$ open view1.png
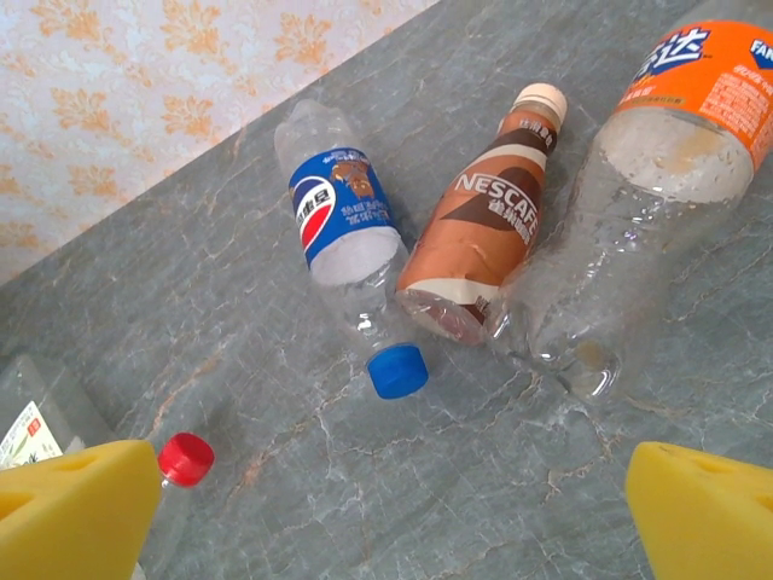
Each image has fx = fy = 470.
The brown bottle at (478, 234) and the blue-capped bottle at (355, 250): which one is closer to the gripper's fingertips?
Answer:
the brown bottle
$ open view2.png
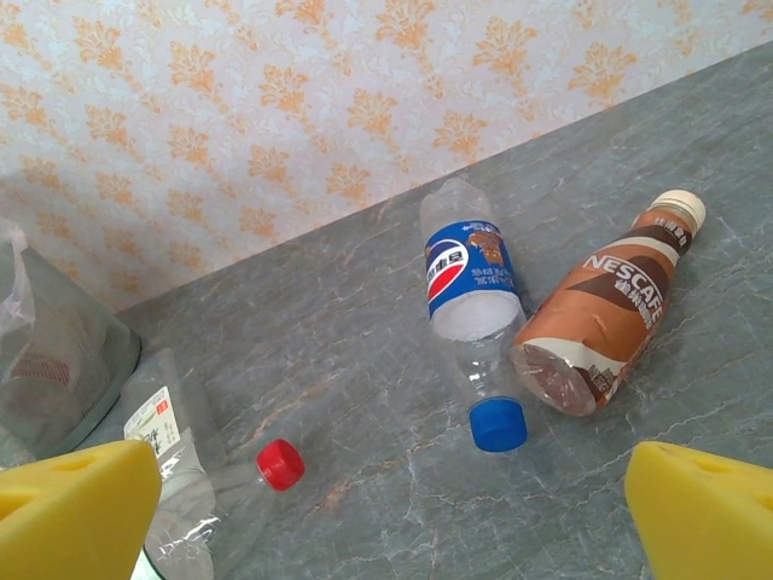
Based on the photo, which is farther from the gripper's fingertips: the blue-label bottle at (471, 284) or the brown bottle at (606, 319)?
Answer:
the blue-label bottle
